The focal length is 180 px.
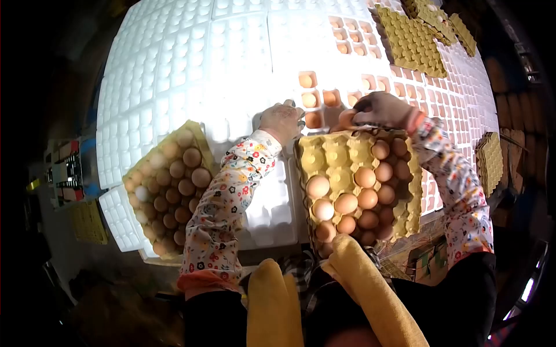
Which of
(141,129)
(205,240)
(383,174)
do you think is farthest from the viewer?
(141,129)

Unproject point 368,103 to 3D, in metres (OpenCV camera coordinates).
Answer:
(0.146, -0.138, 0.292)

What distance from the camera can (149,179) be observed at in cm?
32.7

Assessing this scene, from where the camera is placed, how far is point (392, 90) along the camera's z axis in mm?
445

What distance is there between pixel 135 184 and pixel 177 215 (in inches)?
6.25

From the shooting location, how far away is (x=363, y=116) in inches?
10.99

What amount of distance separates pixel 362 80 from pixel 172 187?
59.7cm

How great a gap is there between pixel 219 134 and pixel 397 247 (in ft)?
6.117

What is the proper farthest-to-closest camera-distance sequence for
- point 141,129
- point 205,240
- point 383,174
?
point 141,129 > point 383,174 > point 205,240

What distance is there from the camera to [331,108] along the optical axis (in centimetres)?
43.7

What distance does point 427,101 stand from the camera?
471 mm

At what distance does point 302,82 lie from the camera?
1.475ft

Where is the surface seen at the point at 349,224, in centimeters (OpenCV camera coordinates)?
(12.0, 10.0, 34.4)

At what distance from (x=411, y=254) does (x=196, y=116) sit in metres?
2.188

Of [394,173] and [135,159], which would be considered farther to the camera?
[135,159]

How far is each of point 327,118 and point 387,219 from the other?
28.9 cm

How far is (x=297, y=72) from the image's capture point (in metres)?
0.417

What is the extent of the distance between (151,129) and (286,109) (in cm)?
39.8

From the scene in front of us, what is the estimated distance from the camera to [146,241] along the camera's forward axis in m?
0.419

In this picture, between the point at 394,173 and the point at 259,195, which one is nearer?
the point at 394,173

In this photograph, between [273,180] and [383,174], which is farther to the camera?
[273,180]

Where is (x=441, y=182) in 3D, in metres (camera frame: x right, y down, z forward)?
(0.246, 0.011, 0.212)

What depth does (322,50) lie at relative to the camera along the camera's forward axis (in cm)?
41.4
